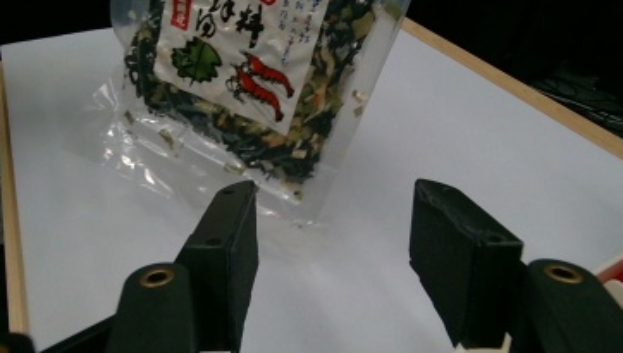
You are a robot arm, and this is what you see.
What is the depth value of the spot at pixel (190, 300) (inches)? Use a full sentence.
The estimated depth of the spot at pixel (190, 300) from the camera is 2.4 inches.

Between the spot at pixel (358, 283) and the spot at pixel (209, 295), which is at greater depth? Use a full sentence.
Between the spot at pixel (209, 295) and the spot at pixel (358, 283), the one that lies farther from the camera is the spot at pixel (358, 283).

Which is the more distant of the spot at pixel (214, 266) and the spot at pixel (477, 80)? Use a full sentence.
Comparing how far the spot at pixel (214, 266) and the spot at pixel (477, 80) are from the camera, the farther is the spot at pixel (477, 80).

Find the depth of the spot at pixel (594, 81). [inches] Use a full sentence.
The spot at pixel (594, 81) sits 74.1 inches from the camera.

